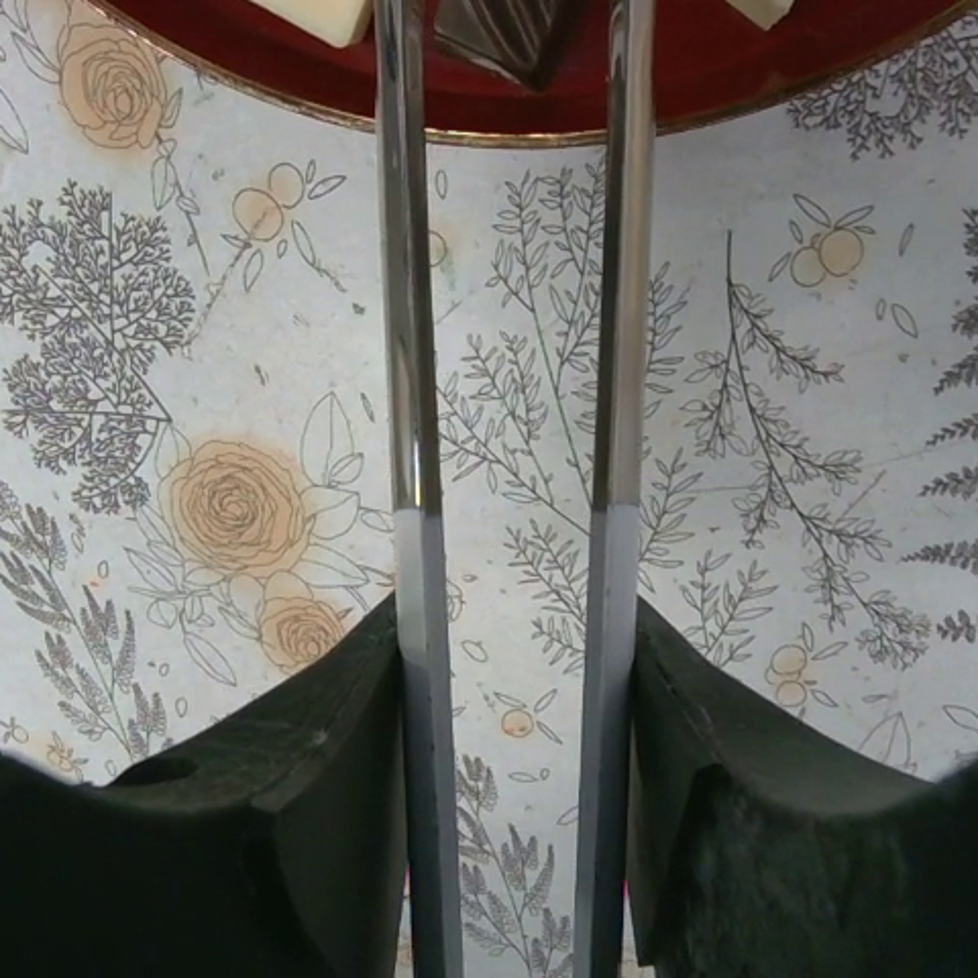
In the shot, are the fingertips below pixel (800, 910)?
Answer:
no
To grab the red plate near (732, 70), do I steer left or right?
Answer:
right
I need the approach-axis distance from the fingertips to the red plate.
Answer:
9.3 centimeters
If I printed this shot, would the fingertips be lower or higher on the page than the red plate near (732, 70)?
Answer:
lower
